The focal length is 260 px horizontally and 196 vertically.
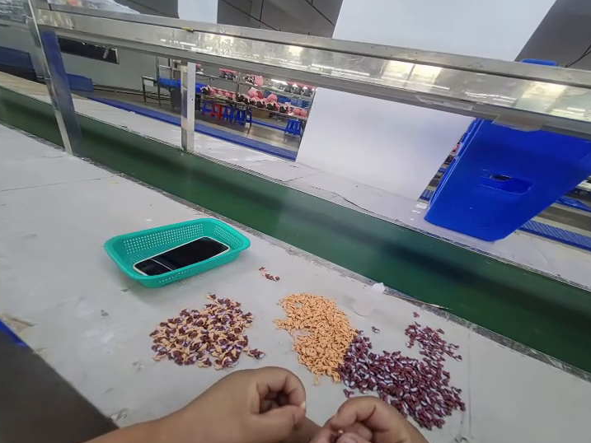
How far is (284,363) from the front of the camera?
1.150 feet

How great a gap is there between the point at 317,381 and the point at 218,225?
0.41 metres

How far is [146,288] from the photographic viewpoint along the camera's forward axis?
1.401ft

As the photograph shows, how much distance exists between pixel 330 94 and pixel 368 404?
1456 mm

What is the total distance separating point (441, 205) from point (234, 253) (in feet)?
2.55

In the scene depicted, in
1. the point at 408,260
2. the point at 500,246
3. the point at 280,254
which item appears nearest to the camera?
the point at 280,254

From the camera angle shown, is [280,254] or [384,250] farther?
[384,250]

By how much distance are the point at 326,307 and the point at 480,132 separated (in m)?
0.78

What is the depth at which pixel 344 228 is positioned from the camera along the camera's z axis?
0.76 m

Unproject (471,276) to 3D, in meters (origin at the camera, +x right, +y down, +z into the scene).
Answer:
(0.457, 0.189, 0.665)

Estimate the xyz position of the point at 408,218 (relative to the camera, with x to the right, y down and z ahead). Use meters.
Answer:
(0.420, -0.016, 0.960)

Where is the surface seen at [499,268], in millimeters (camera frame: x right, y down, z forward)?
(598, 182, 748)

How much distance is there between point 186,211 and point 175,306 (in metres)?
0.35

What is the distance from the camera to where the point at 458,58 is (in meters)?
0.33

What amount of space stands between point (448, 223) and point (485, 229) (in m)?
0.12

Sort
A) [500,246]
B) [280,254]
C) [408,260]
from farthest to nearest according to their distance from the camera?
[500,246], [408,260], [280,254]

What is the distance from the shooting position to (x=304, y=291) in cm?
48.1

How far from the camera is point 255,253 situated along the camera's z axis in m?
0.56

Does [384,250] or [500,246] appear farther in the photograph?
[500,246]

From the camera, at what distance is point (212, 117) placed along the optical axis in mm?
5578

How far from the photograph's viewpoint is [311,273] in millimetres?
532

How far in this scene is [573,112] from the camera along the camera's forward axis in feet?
0.99

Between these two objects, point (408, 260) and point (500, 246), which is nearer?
point (408, 260)
